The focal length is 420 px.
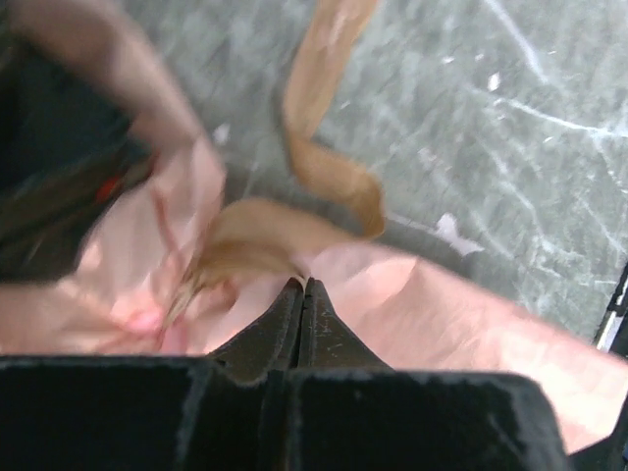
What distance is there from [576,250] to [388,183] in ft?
0.42

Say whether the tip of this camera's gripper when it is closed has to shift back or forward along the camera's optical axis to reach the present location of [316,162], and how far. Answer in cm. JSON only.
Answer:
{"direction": "forward", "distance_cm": 5.4}

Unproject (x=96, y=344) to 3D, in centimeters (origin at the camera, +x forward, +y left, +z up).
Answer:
(17.0, 8.7, -4.4)

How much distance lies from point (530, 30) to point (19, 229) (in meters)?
0.24

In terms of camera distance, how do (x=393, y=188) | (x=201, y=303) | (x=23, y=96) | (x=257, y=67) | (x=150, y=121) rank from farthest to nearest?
(x=393, y=188) → (x=257, y=67) → (x=201, y=303) → (x=150, y=121) → (x=23, y=96)

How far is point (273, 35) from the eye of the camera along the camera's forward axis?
0.634 ft

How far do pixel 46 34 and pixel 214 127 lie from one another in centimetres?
7.1

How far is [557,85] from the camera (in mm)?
227

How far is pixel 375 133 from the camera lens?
21.1cm

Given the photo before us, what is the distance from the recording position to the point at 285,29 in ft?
0.64

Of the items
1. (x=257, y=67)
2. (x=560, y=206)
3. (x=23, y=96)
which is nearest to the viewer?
(x=23, y=96)

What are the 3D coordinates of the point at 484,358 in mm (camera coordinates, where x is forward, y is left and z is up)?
(156, -64, -46)

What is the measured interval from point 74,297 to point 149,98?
83 mm

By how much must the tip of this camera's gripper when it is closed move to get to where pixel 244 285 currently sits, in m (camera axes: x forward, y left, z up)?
(0.019, 0.025, -0.001)

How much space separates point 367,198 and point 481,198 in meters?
0.07

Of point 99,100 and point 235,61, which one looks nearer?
point 99,100

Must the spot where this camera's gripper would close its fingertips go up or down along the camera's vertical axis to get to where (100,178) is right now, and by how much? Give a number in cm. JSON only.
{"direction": "up", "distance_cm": 3.3}

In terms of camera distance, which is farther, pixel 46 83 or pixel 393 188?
pixel 393 188

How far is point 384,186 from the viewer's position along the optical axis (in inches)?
8.53

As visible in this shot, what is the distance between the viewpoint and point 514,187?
232mm

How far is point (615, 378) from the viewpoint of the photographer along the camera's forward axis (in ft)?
0.49

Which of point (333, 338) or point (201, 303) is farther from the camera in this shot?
point (201, 303)

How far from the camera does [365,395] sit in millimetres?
32

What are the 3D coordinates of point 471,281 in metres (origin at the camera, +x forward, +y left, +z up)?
(0.237, -0.089, -0.026)

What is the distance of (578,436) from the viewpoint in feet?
0.51

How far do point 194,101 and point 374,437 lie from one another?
7.34 inches

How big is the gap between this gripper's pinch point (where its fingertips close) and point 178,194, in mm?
60
